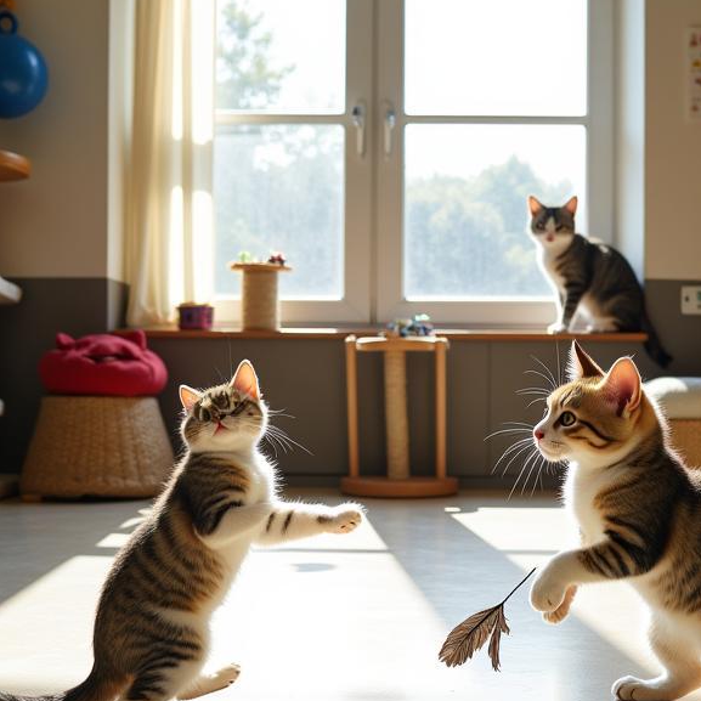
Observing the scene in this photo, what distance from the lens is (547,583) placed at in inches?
53.3

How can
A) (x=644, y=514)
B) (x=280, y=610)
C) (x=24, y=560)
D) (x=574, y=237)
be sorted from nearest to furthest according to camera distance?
1. (x=644, y=514)
2. (x=280, y=610)
3. (x=24, y=560)
4. (x=574, y=237)

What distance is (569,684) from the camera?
1.57 meters

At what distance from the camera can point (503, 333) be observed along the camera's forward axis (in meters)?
4.74

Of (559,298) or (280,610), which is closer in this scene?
(280,610)

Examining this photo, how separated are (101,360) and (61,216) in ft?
2.88

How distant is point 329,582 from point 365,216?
9.54ft

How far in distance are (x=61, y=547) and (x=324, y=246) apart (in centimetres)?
248

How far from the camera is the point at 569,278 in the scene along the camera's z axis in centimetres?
461

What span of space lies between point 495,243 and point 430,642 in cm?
346

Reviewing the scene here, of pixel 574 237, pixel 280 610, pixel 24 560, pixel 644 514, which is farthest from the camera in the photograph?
pixel 574 237

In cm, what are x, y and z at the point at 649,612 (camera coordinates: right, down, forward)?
(41, 36, 149)

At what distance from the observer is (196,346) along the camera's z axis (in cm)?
485

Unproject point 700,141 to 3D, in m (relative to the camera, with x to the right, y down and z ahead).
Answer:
(1.49, -0.89, 4.73)

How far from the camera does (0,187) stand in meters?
4.91

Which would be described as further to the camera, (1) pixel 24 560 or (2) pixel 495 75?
(2) pixel 495 75

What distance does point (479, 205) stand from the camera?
514cm

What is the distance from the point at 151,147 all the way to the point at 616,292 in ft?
6.93

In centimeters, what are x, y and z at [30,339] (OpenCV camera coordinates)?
(-134, -4, 487)

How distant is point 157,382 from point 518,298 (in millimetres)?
1700

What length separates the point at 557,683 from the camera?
1579 millimetres

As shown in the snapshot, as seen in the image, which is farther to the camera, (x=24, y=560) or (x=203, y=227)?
(x=203, y=227)

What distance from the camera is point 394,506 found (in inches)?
158
